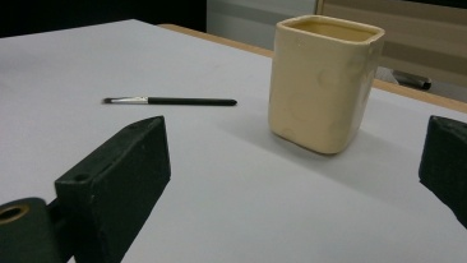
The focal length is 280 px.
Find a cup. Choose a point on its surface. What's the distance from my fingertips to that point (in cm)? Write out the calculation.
Where the fingertips would meet: at (292, 125), depth ~ 11.2 cm
Cup: at (327, 47), depth ~ 20.8 cm
Ahead = object depth - fingertip depth = 20.8 - 11.2 = 9.6 cm
Right of the fingertips ~ 3.4 cm
Down from the fingertips ~ -5.3 cm
Straight-line distance = sqrt(ahead**2 + right**2 + down**2) = sqrt(9.6**2 + 3.4**2 + (-5.3)**2) = 11.5 cm
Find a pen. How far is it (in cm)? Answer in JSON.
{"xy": [123, 100], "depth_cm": 32.0}
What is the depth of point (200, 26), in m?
1.676
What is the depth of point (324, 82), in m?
0.220
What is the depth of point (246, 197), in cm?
20.8
